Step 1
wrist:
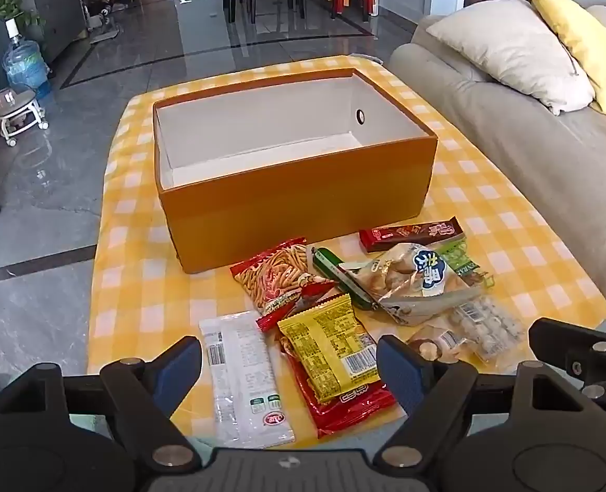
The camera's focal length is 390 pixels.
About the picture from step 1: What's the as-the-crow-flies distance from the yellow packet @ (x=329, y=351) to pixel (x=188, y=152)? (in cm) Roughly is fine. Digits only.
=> 37
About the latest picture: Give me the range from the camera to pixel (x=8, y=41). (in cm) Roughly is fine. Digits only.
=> 174
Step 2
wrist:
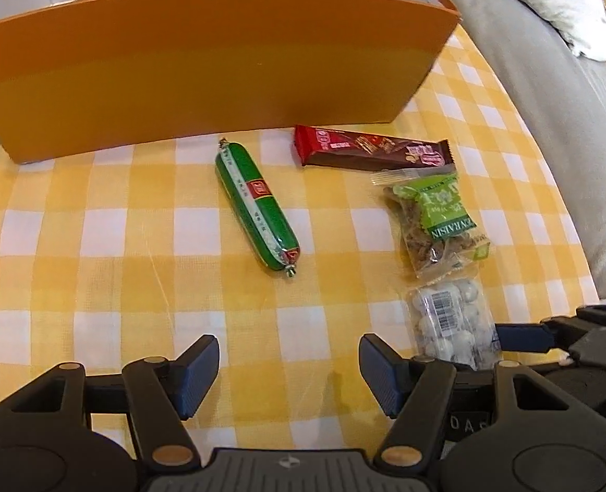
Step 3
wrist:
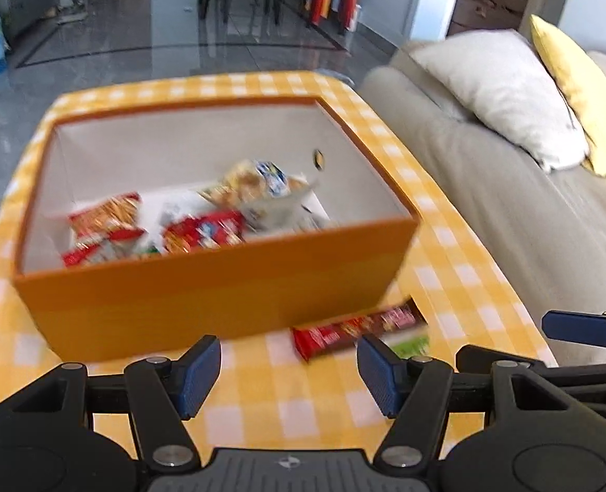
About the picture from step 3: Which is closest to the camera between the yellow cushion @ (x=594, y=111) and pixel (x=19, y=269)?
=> pixel (x=19, y=269)
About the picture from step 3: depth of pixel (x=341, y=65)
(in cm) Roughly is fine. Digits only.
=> 209
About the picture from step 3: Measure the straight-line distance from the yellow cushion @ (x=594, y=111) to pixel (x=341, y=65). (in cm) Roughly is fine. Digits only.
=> 166
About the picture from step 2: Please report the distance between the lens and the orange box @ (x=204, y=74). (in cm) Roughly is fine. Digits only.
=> 20
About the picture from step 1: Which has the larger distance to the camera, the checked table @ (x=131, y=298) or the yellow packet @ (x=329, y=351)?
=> checked table
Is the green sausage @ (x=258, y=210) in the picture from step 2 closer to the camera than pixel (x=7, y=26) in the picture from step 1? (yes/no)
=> Yes
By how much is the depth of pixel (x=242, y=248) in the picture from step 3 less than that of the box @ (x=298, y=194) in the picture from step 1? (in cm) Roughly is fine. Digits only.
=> 14
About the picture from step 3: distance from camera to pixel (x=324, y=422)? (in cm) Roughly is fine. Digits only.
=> 28
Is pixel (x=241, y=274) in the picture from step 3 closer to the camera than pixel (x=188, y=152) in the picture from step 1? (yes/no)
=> Yes
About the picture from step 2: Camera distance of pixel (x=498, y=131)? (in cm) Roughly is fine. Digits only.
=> 34
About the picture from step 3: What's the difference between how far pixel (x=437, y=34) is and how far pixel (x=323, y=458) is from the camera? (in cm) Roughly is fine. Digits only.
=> 208
